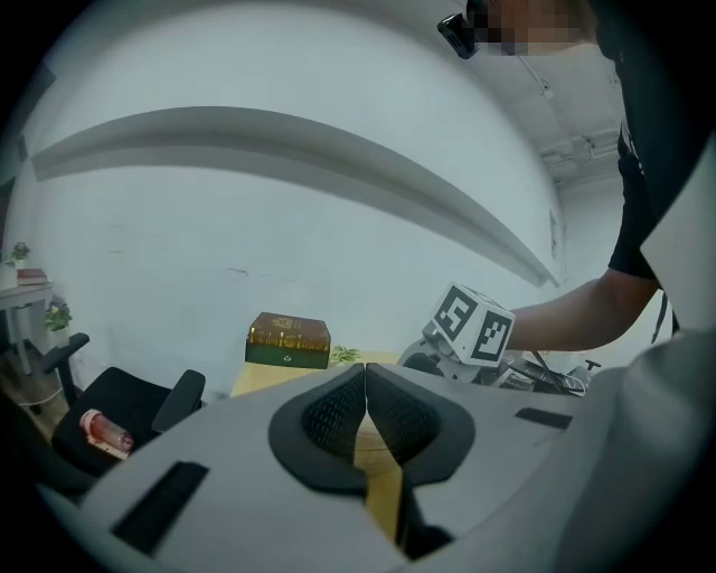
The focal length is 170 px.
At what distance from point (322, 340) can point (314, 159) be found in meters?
0.632

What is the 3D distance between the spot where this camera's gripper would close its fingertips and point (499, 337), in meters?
0.152

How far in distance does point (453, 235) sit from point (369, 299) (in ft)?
1.873

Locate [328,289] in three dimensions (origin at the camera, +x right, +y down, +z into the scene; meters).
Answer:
(-0.119, 0.018, 0.611)

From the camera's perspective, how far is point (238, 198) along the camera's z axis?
0.462 meters

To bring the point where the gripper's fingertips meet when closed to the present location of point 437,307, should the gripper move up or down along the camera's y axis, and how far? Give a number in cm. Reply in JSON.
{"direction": "up", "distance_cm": 2.3}

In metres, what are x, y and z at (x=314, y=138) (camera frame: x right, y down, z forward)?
(-0.154, -0.491, 0.453)

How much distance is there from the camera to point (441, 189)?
63.3 cm

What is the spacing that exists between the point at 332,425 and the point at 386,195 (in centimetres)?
74.0

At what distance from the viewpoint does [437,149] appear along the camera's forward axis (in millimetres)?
546

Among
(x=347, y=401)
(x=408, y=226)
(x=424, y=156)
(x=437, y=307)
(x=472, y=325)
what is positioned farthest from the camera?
(x=408, y=226)

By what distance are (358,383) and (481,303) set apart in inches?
5.49

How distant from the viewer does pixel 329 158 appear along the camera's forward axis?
551 mm

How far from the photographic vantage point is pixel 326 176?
55.8cm

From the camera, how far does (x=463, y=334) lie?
0.520 ft

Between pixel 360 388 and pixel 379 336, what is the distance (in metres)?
0.637

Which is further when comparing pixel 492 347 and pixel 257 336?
pixel 257 336

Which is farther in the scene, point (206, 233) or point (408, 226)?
point (408, 226)

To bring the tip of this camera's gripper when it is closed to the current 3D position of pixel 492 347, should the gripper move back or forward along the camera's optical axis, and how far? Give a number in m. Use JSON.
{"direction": "forward", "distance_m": 0.041}

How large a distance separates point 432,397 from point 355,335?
626mm

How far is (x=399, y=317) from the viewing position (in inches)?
28.95

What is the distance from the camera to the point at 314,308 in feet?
1.970

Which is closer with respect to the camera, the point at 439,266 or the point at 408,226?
the point at 408,226

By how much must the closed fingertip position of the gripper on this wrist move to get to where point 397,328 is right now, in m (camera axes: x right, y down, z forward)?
(0.158, 0.146, 0.628)

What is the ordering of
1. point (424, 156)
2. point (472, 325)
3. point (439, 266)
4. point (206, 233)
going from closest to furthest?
point (472, 325)
point (206, 233)
point (424, 156)
point (439, 266)

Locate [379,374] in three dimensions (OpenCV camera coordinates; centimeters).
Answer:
(1.1, 5.4, 9.4)

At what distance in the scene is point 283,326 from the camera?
1.514 feet
